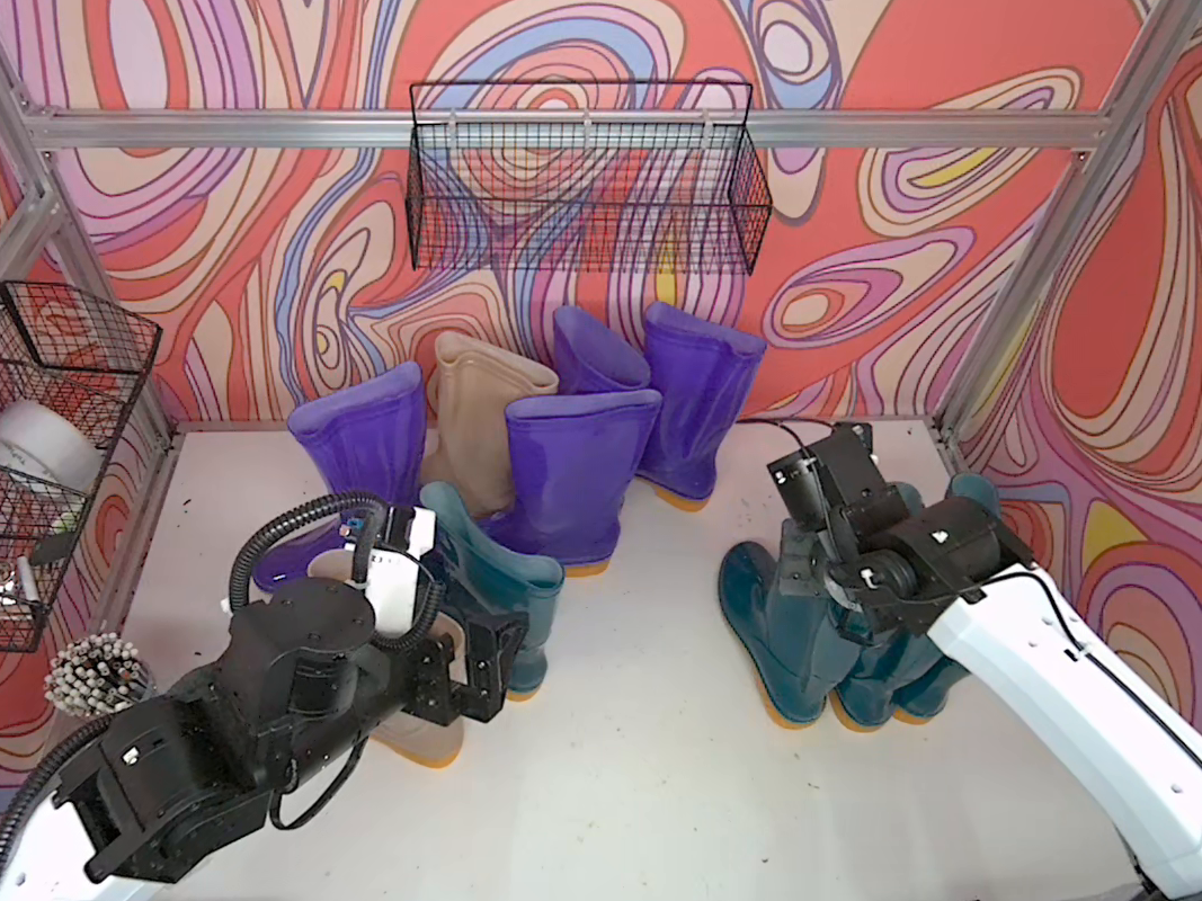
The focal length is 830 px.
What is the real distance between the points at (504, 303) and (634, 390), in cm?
30.3
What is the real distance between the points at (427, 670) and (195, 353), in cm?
81.2
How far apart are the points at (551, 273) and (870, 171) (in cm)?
39.9
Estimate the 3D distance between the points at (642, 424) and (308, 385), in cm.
54.5
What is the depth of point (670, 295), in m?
1.110
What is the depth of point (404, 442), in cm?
94.3
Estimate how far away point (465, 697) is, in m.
0.544
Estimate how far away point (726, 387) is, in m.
0.957
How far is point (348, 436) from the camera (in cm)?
87.7
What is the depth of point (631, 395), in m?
0.897
